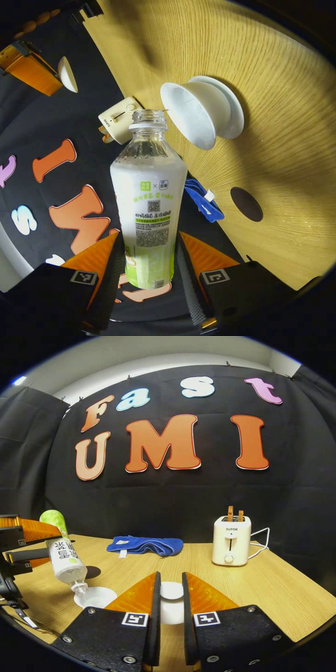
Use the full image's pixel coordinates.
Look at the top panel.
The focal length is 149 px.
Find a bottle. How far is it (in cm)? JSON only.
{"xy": [148, 196], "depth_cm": 9.1}
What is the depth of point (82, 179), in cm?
65.3
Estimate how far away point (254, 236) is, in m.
0.271
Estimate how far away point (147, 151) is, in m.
0.097
